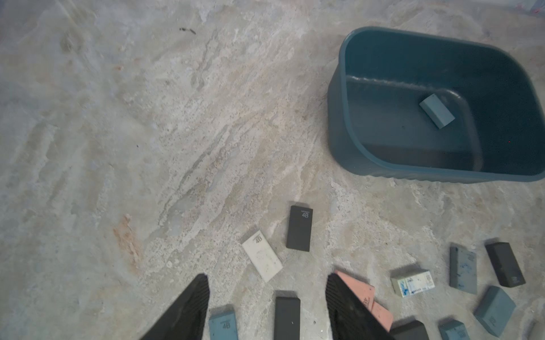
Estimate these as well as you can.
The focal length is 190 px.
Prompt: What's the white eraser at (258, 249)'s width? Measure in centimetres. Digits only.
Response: 2.4

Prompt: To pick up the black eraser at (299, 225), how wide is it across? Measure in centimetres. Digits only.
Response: 2.5

